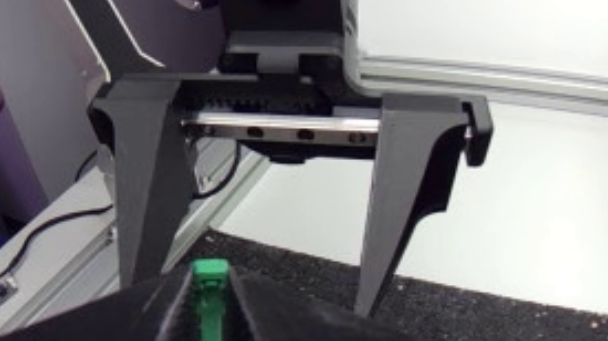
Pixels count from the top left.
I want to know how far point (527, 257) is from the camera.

42.0 centimeters

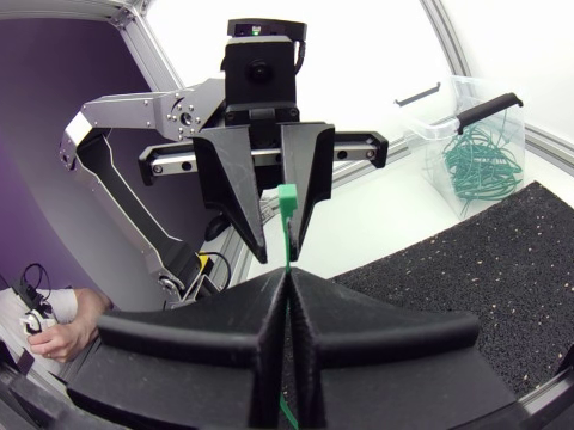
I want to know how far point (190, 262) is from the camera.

44.2 centimeters

